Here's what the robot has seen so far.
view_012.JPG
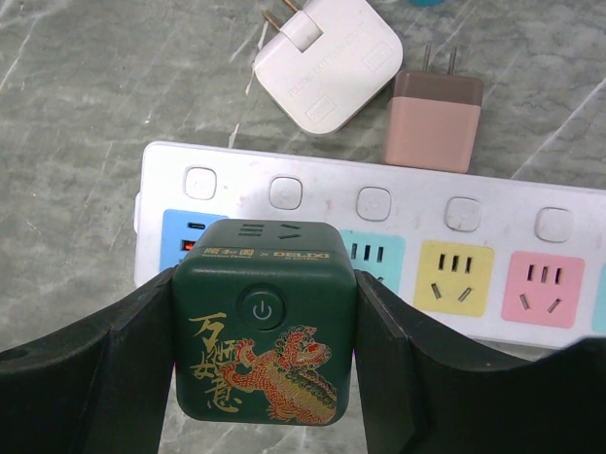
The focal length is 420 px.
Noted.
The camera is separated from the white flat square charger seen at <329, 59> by 20.9 cm.
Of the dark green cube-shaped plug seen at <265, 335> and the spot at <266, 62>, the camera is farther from the spot at <266, 62>.
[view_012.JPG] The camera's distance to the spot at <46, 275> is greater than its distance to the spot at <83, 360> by 16.8 cm.
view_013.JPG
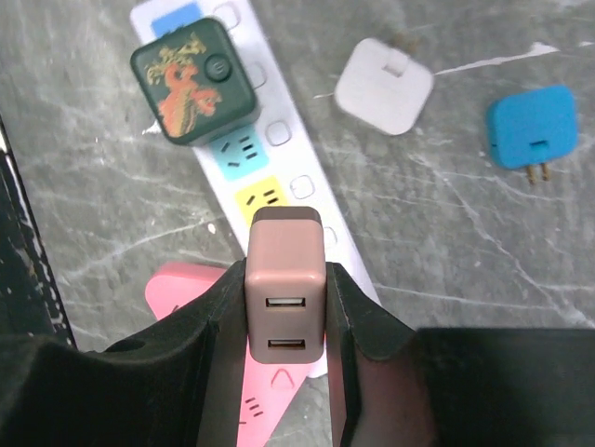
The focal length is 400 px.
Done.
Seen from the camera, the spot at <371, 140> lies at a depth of 32.0 cm.
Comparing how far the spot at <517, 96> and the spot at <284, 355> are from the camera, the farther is the spot at <517, 96>.
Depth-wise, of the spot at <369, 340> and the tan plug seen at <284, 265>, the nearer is the spot at <369, 340>.
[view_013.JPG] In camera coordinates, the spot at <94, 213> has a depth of 32.1 cm.
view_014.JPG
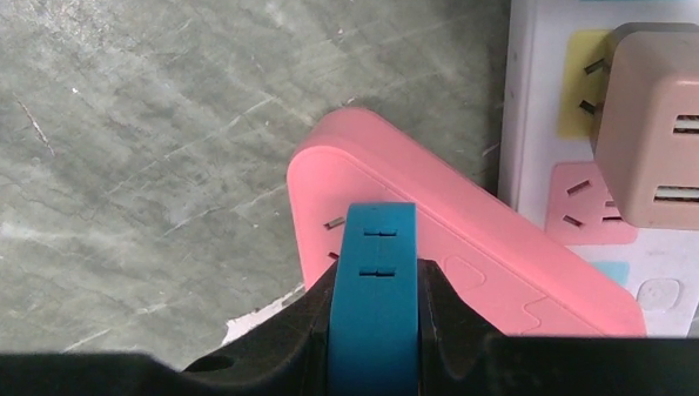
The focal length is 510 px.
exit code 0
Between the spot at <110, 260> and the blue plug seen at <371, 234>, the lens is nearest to the blue plug seen at <371, 234>.
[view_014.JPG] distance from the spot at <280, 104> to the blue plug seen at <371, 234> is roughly 7.6 cm
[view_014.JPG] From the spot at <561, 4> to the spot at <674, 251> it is 10.6 cm.
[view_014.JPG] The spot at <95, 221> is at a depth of 18.5 cm.
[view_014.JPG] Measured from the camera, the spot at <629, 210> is 12.2 cm away.
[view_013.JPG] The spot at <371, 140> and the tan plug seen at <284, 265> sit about 21.8 cm from each other.
